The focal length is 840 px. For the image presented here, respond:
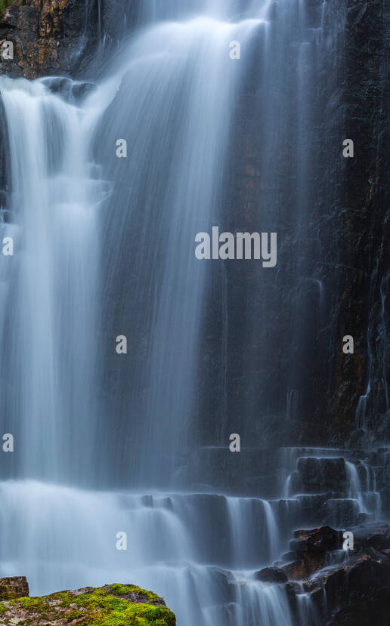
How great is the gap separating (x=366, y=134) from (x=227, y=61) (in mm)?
4352

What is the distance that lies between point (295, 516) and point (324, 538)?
4.13ft

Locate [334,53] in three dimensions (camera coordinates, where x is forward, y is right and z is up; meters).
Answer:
(23.27, 3.92, 7.32)

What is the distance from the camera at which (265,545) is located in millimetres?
17480

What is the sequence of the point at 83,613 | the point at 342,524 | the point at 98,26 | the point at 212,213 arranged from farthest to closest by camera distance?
the point at 98,26, the point at 212,213, the point at 342,524, the point at 83,613

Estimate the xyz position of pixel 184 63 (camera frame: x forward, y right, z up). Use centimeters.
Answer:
(2319, -28, 694)

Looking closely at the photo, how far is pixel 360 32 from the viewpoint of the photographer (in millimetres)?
23552

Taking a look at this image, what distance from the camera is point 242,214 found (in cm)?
2198

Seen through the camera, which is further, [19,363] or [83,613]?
[19,363]

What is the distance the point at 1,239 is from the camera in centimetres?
1994

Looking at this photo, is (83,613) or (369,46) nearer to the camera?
(83,613)

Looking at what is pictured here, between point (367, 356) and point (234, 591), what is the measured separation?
8163mm

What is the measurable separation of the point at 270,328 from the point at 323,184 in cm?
423

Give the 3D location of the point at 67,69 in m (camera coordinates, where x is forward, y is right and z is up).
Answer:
(25.07, -3.80, 7.27)

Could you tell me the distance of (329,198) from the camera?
22.4 metres

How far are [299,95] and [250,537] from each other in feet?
39.7

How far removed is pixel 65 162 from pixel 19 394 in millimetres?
6426

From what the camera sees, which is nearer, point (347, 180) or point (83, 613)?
point (83, 613)

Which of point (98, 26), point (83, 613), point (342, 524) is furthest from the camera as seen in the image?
point (98, 26)

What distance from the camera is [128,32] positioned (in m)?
25.6

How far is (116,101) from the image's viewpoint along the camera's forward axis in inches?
896

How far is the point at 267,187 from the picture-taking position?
2231 centimetres

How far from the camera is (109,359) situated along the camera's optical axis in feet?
66.4
